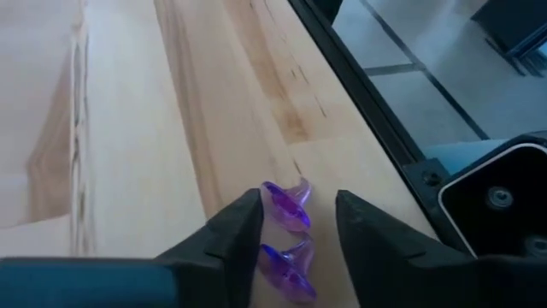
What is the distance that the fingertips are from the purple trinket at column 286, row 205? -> 0.6 cm
